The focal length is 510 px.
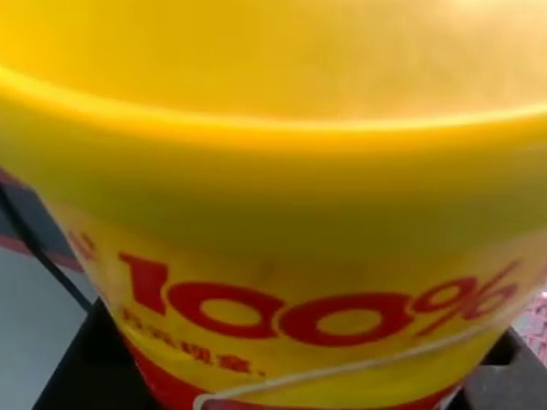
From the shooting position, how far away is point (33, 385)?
1.126 meters

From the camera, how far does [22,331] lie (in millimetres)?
1168

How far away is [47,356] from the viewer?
1148 millimetres

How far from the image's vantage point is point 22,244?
3.767 ft
